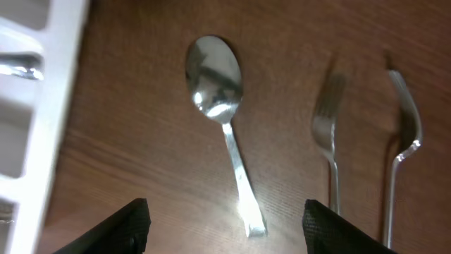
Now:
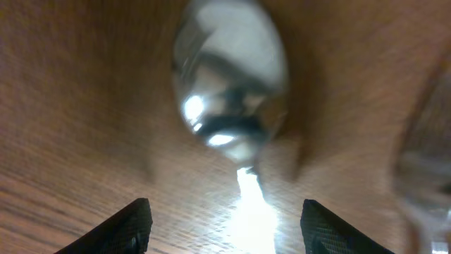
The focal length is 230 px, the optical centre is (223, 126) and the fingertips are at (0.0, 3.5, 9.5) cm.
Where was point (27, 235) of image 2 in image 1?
[111, 174]
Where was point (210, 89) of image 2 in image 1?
[206, 87]
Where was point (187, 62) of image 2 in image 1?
[194, 73]
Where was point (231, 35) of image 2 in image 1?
[215, 59]
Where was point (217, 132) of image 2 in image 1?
[211, 110]
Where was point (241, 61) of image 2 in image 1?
[220, 72]
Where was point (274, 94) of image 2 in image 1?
[238, 89]
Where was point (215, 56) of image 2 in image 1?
[208, 70]
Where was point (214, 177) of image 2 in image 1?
[211, 136]
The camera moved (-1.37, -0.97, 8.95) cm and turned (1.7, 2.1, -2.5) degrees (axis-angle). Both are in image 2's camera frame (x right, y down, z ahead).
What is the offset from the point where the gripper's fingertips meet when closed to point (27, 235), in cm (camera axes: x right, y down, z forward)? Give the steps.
Match in image 1: (111, 174)
Lens distortion: small
Without the rotation = (111, 174) rotated by (-1.7, -2.1, 2.5) degrees = (97, 177)
Shift in x = 97 − 27 = 70 px
Pixels from centre = 97 − 223 = -126 px
Depth = (focal length × move right − pixels from centre × move ahead) ÷ shift = (230 × (-1.37) − (-126) × 8.95) ÷ 70 = (-315.1 − (-1127.7)) ÷ 70 = 812.6 ÷ 70 = 11.6 cm
Right of the camera ≈ -10.0 cm
Down from the camera ≈ 5.6 cm
From the fingertips = (right, down, depth) − fingertips = (-10.0, 5.6, 11.6) − (0.0, 3.5, 9.5) = (-10.0, 2.1, 2.1) cm
Between the fingers? no
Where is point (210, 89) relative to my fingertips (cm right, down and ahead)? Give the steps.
Match in image 1: (206, 87)
Lens distortion: small
Without the rotation = (206, 87) rotated by (-1.7, -2.1, 2.5) degrees = (199, 93)
Shift in x = 199 − 210 = -11 px
Pixels from centre = 199 − 223 = -24 px
Depth = (focal length × move right − pixels from centre × move ahead) ÷ shift = (230 × (-1.37) − (-24) × 8.95) ÷ (-11) = (-315.1 − (-214.8)) ÷ (-11) = -100.3 ÷ (-11) = 9.1 cm
Right of the camera = (x − centre x) × depth ÷ focal length = (210 − 223) × 9.1 ÷ 230 = -0.5 cm
Down from the camera = (y − centre y) × depth ÷ focal length = (89 − 126) × 9.1 ÷ 230 = -1.5 cm
From the fingertips = (right, down, depth) − fingertips = (-0.5, -1.5, 9.1) − (0.0, 3.5, 9.5) = (-0.5, -5.0, -0.4) cm
Between the fingers? no
